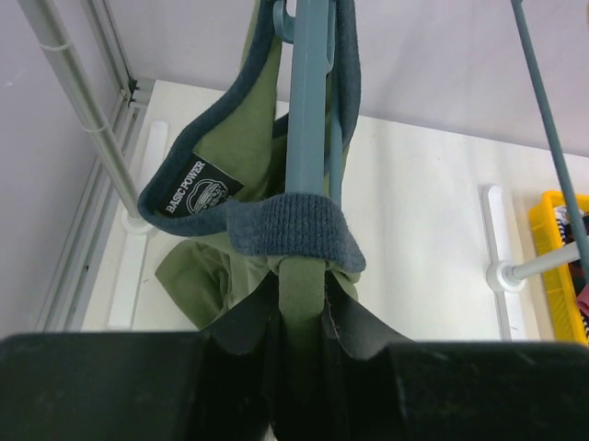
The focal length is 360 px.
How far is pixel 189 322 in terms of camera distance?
0.53m

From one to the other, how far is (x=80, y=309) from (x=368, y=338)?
1.887ft

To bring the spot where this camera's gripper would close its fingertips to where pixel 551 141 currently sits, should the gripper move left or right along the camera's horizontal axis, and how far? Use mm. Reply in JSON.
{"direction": "right", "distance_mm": 185}

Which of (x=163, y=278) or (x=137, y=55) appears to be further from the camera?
(x=137, y=55)

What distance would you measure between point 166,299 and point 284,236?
49.2 centimetres

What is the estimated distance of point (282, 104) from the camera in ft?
2.40

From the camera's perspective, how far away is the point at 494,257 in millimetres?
650

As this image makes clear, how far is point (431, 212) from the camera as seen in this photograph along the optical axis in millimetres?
676

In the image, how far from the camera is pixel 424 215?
2.204ft

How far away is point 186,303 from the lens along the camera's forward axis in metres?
0.53

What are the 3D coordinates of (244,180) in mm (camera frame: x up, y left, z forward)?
(20, 27, 178)

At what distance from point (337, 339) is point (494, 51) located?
0.68 m

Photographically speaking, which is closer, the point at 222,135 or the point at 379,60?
the point at 222,135

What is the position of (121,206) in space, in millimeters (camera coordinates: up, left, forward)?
(24, 285, 575)

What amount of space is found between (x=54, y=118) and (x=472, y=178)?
737 millimetres

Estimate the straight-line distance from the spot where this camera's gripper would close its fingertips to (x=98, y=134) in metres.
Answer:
0.30

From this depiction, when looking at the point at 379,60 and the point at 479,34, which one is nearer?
the point at 479,34

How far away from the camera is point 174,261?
0.55m

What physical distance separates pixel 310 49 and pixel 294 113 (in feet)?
0.08

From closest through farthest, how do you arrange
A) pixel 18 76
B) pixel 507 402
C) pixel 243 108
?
pixel 507 402
pixel 243 108
pixel 18 76

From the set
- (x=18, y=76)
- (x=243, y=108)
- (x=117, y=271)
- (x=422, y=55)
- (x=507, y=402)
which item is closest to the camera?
(x=507, y=402)

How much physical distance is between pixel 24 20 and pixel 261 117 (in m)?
0.45

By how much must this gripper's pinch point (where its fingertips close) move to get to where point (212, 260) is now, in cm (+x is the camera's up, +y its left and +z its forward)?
(-4.0, 13.2, 39.2)

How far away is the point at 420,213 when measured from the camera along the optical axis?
671mm

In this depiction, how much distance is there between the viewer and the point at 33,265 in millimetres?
510

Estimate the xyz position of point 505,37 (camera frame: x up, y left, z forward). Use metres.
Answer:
(0.294, -0.329, 0.566)

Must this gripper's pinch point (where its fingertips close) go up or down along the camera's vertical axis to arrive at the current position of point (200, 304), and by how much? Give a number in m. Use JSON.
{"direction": "down", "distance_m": 0.104}
